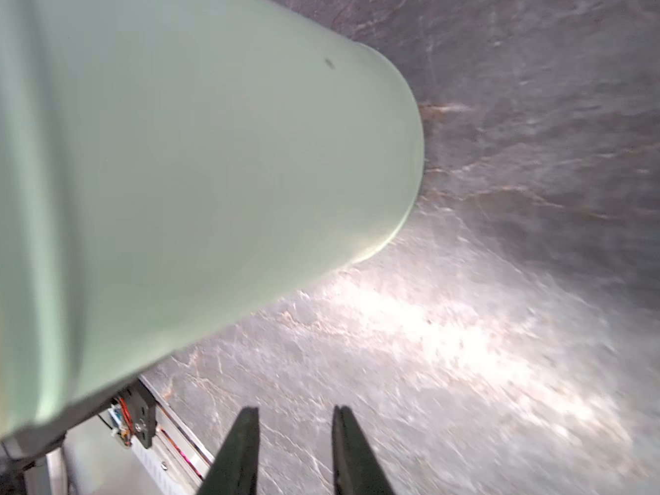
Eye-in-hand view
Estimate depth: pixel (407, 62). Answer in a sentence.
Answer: The distance from the camera to pixel (407, 62) comes out to 143 millimetres.
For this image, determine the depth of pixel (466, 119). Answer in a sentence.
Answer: The distance from the camera to pixel (466, 119) comes out to 136 millimetres.
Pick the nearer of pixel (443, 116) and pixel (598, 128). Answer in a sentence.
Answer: Comparing pixel (443, 116) and pixel (598, 128), the smaller distance from the camera belongs to pixel (598, 128).
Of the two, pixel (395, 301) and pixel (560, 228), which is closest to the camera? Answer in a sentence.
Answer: Comparing how far pixel (395, 301) and pixel (560, 228) are from the camera, the nearer is pixel (560, 228).
